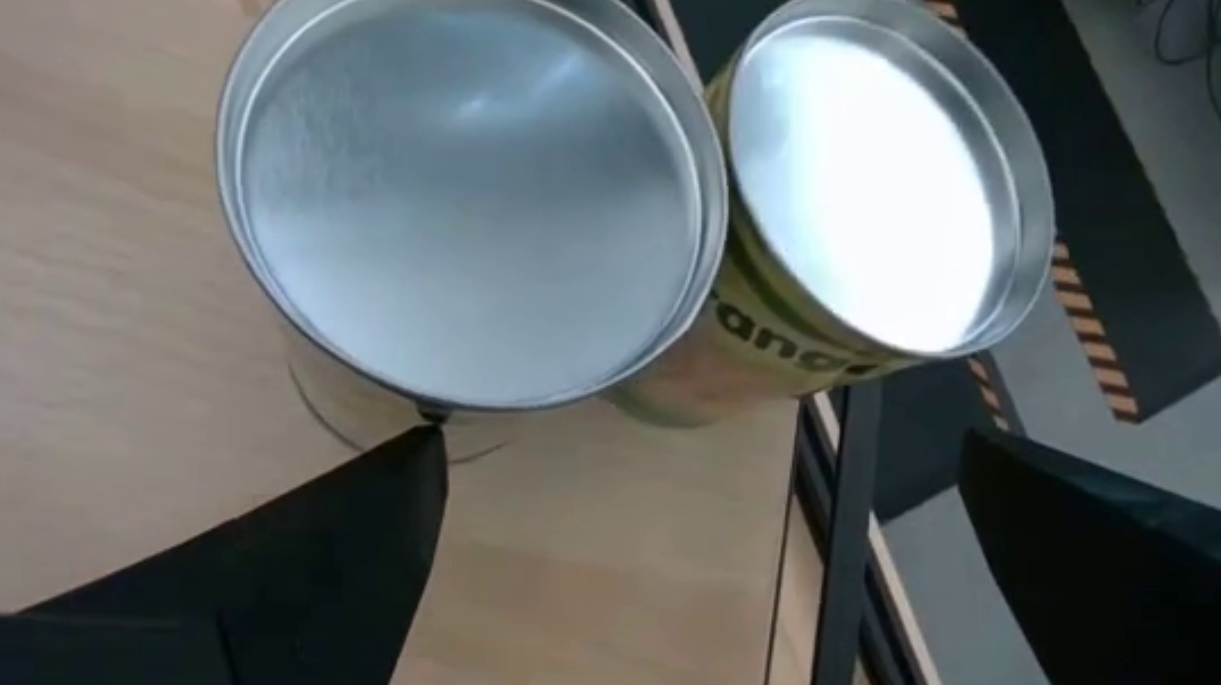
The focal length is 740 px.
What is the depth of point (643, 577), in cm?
20.1
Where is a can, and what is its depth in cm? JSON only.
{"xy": [890, 234], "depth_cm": 13.4}
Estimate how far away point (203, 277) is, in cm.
18.1
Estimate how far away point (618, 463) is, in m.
0.206
